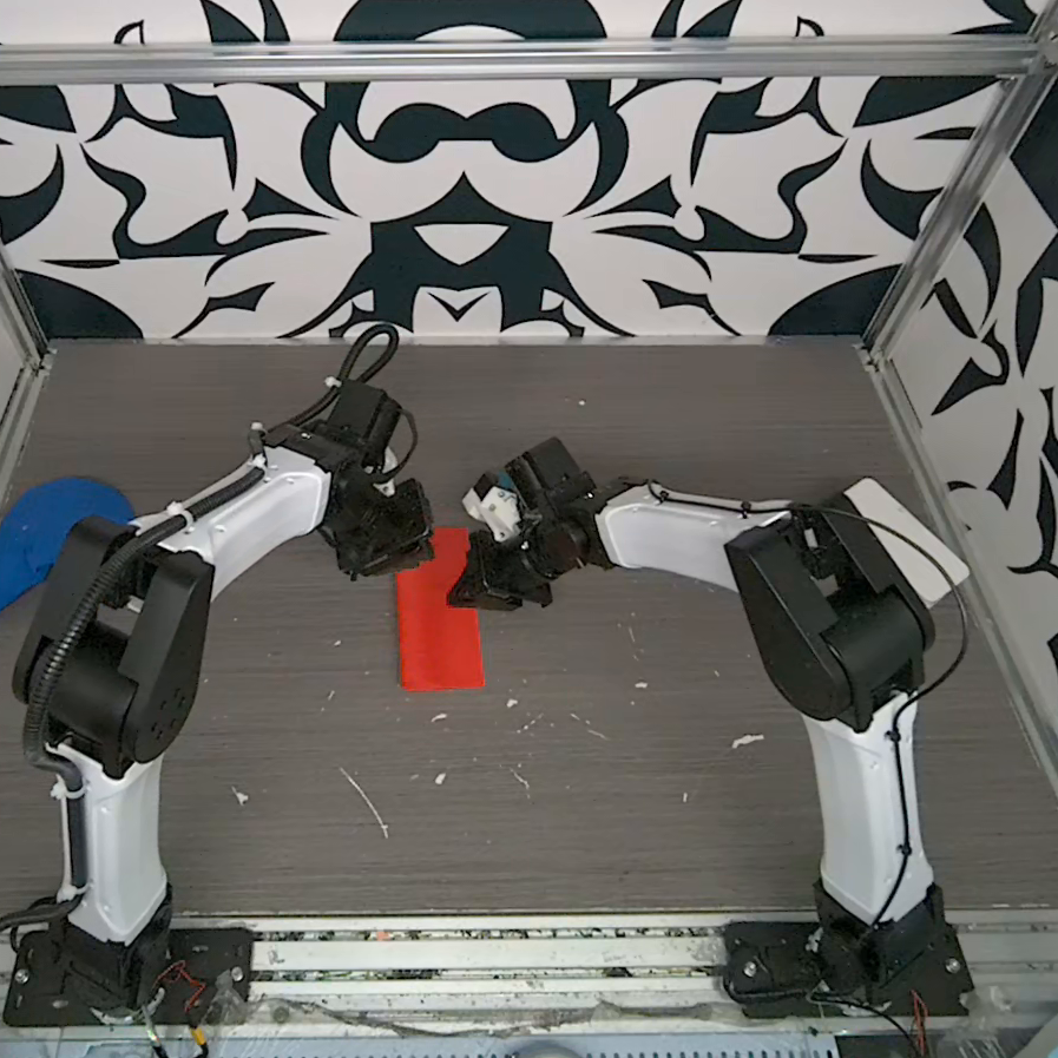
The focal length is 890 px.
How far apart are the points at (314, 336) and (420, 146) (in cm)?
33.6
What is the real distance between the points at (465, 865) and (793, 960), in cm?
28.6
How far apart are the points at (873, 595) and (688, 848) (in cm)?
37.4
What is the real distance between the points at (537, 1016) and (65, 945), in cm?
38.3
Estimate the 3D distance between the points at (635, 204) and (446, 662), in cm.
60.9
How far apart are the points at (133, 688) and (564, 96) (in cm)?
80.0
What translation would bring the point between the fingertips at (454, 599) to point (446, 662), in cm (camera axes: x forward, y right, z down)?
-4.4, -1.0, 5.8
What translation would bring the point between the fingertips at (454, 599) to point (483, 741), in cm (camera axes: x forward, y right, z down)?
-9.3, 2.5, 12.4
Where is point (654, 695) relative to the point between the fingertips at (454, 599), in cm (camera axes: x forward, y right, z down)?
-6.7, 20.3, 8.6
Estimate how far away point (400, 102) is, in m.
1.021
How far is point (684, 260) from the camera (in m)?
1.195
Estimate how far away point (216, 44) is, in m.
0.959
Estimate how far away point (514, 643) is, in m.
0.961
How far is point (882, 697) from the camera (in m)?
0.584
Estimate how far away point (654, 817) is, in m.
0.848
